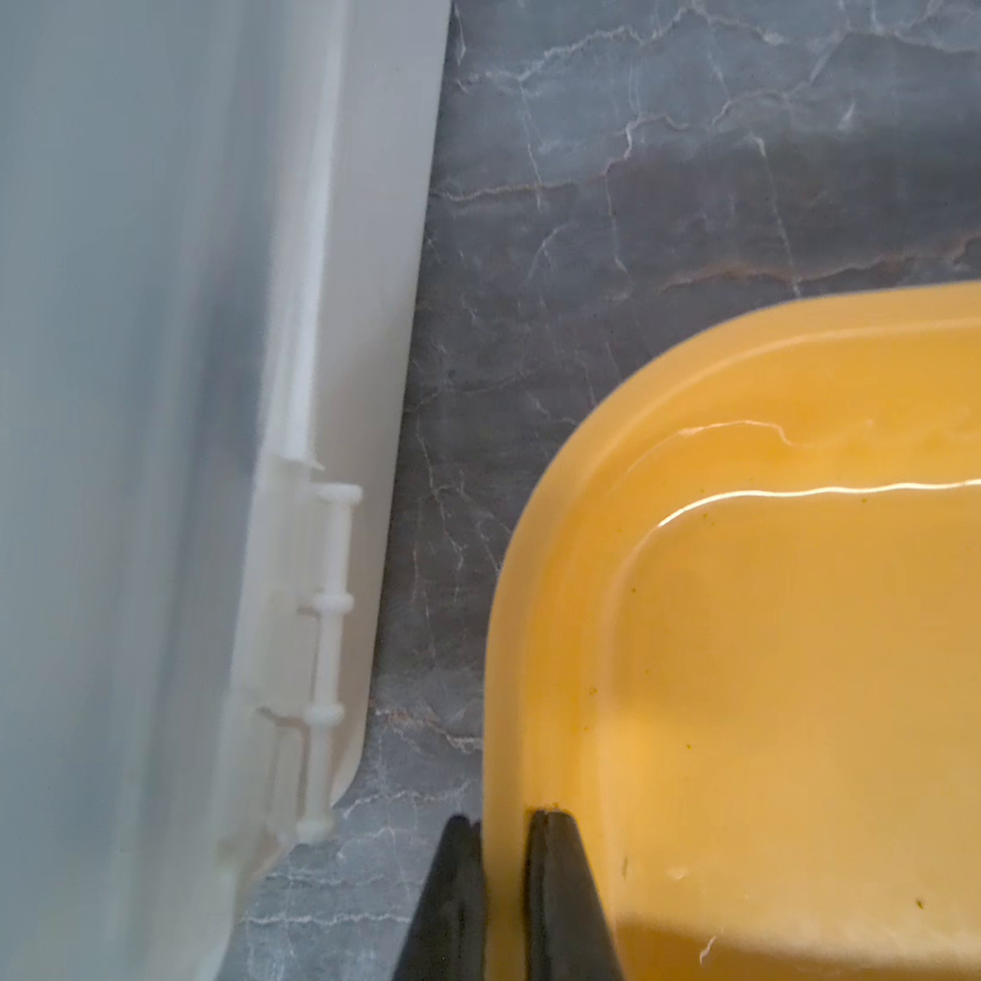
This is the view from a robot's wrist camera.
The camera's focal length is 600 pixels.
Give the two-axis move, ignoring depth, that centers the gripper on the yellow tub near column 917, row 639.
90 mm right and 8 mm up to line up with the yellow tub.
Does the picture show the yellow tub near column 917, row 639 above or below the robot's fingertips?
In the picture, the yellow tub near column 917, row 639 is above the robot's fingertips.
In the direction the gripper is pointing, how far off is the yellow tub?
It's 42 mm.
